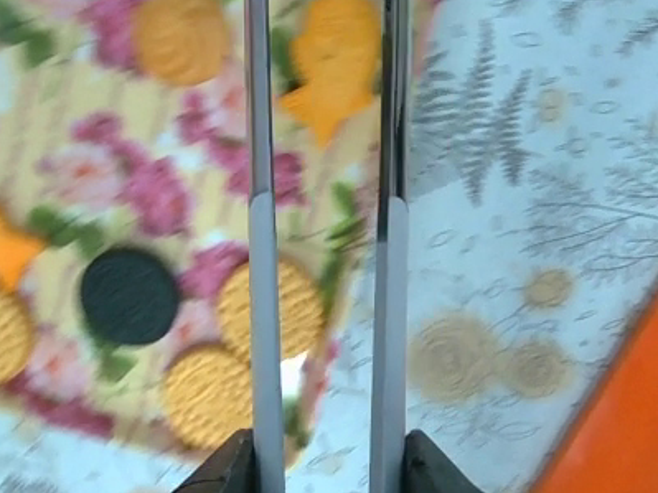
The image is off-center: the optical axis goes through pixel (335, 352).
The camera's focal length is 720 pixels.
Input: Where in 3D space is the black cookie, relative to the camera? Use the camera axes x right, y down, z forward and give the answer in millimeters.
Output: (-91, -25, 317)
